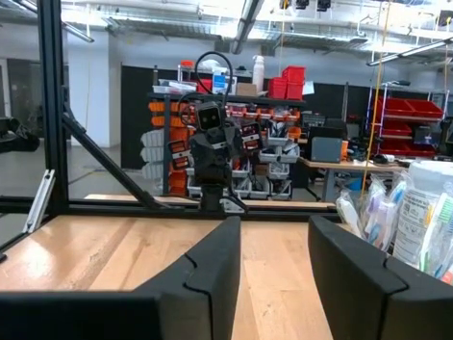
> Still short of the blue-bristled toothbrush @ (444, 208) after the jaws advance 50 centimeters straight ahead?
Nope.
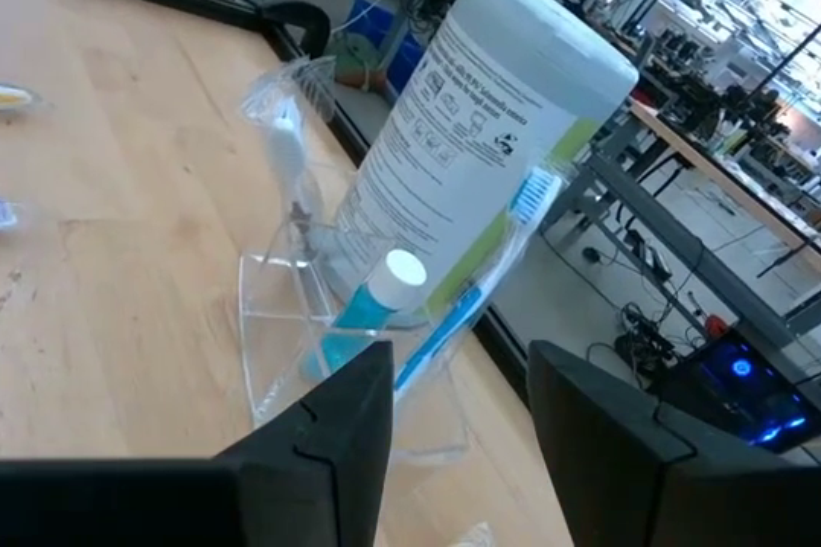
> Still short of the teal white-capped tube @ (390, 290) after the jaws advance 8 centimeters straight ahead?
Yep.
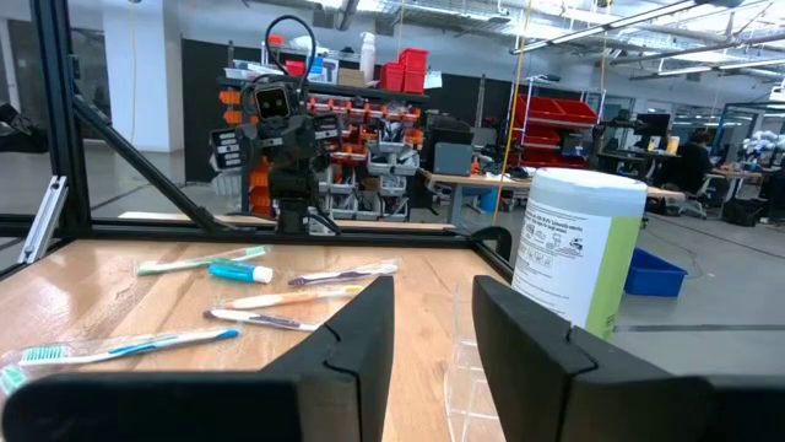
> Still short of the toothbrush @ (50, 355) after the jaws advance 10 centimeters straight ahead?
Yep.
